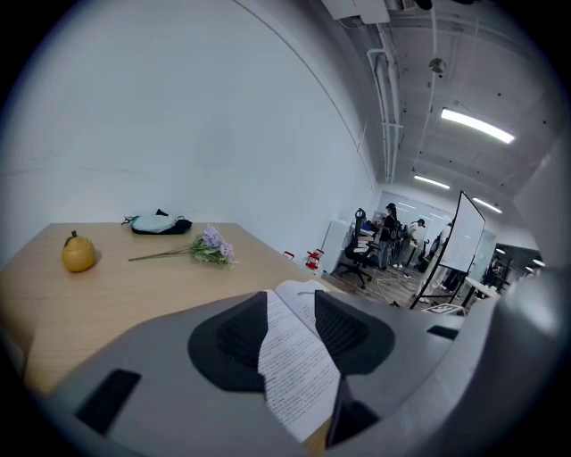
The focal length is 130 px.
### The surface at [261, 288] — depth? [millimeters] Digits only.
334

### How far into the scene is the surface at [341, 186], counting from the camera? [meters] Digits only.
1.899

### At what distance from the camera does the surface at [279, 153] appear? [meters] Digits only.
0.886

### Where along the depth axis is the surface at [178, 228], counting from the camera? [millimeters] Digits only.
455

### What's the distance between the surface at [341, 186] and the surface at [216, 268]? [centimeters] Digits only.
198.2

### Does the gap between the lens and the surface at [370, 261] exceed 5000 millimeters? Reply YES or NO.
NO

